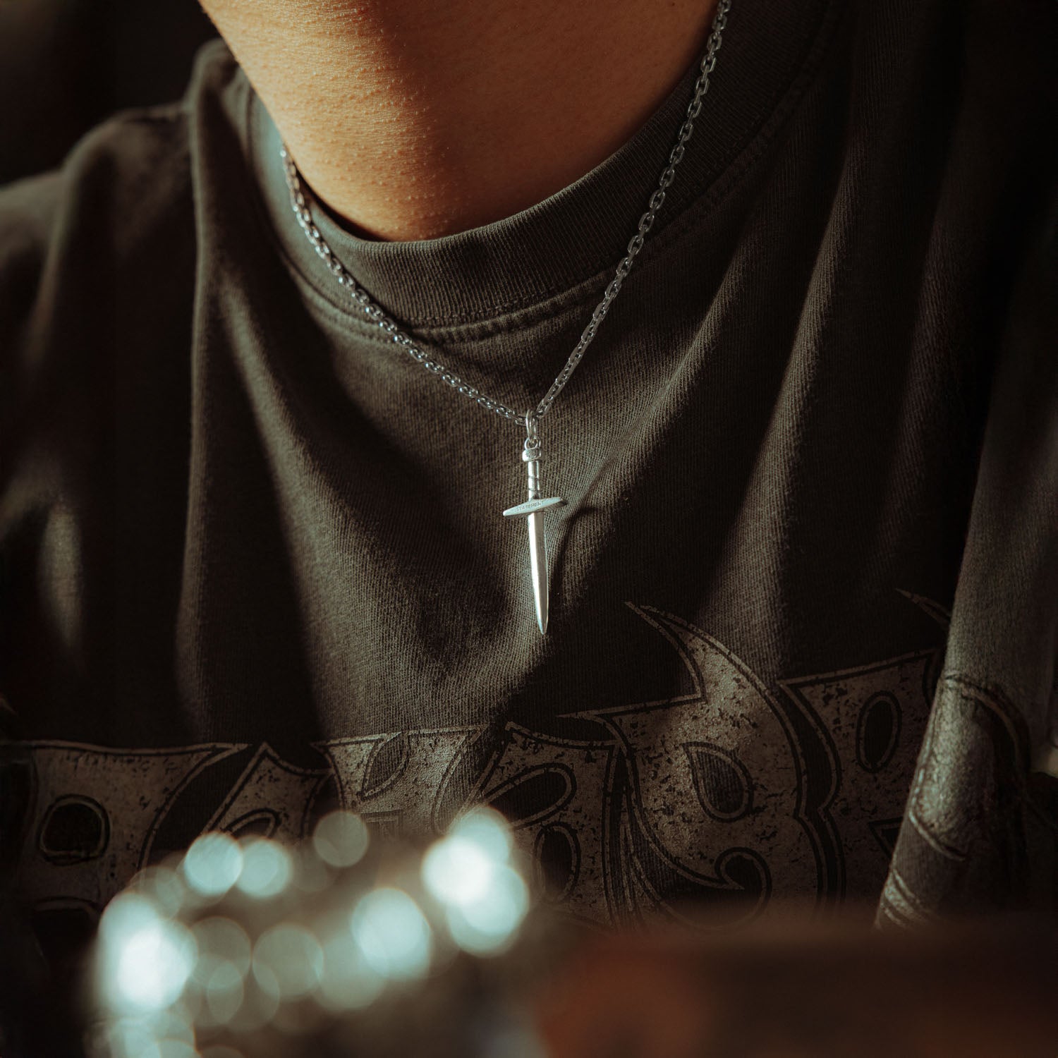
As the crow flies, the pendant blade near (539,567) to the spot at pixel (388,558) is 4.4 cm.
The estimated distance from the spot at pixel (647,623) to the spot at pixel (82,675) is 15.7 cm.
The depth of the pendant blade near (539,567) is 39.2 cm.
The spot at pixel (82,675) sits 41.1 cm from the camera.
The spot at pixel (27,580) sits 42.5 cm from the camera.
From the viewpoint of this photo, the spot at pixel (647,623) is 39.0 cm away.
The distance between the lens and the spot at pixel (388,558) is 40.7 cm.
